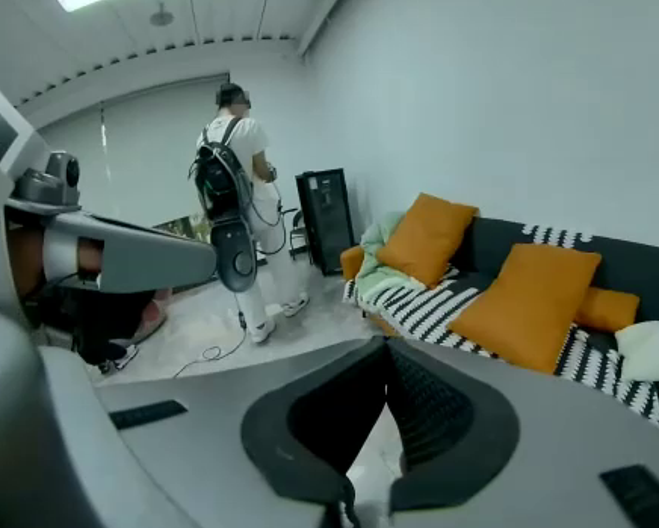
Guess how far point (241, 52) is from the lens.
(a) 2.13 metres
(b) 3.23 metres
a
depth of point (340, 209)
(a) 1.19 metres
(b) 2.11 metres
b
Estimate the distance from the camera to point (470, 200).
(a) 1.09 metres
(b) 1.82 metres
a
How far does the camera sit from point (284, 67)?
(a) 10.38 metres
(b) 4.95 metres
(c) 2.36 metres
c
Relative to the camera, is point (575, 318) nearer than point (207, 315)?
(a) No
(b) Yes
b
